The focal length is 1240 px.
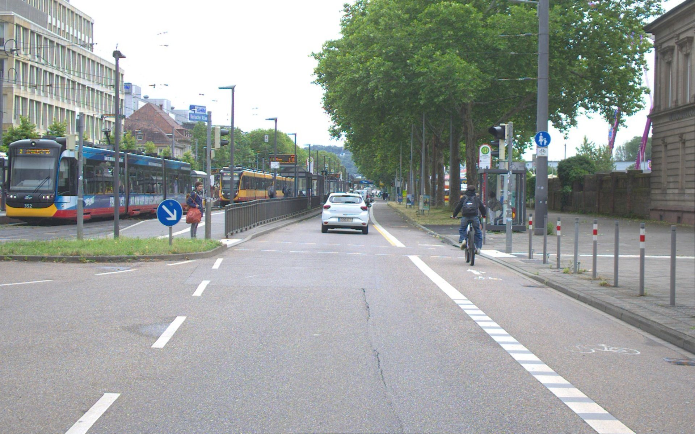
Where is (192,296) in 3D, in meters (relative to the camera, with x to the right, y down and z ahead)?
(-2.26, 1.23, 18.35)

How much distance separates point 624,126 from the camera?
70.7 meters

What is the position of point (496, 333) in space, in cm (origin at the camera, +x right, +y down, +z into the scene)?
(178, 142, 1461)

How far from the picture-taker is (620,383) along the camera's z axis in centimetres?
1094

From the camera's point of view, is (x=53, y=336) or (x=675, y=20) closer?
(x=53, y=336)

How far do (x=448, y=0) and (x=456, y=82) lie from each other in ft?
18.9

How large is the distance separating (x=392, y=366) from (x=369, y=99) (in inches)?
2072

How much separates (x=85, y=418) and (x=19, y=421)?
1.45ft

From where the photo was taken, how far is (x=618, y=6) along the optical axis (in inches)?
2457

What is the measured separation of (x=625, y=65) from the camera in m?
63.7

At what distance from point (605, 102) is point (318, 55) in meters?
17.1

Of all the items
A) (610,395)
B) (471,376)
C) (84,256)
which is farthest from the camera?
(84,256)

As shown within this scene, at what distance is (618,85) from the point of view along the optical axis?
67196 mm

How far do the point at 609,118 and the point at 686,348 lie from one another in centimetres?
6238

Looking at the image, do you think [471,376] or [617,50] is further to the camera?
[617,50]

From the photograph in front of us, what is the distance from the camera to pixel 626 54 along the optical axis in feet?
211

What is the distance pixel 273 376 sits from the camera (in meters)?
10.7

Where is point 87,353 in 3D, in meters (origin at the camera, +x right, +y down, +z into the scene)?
(-2.47, 1.35, 11.91)

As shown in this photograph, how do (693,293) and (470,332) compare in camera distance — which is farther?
(693,293)

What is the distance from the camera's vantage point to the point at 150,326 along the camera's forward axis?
14.4 m

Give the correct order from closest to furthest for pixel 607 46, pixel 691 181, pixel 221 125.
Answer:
pixel 221 125 < pixel 691 181 < pixel 607 46

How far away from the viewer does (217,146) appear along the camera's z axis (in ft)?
109

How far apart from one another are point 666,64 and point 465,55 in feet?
33.2
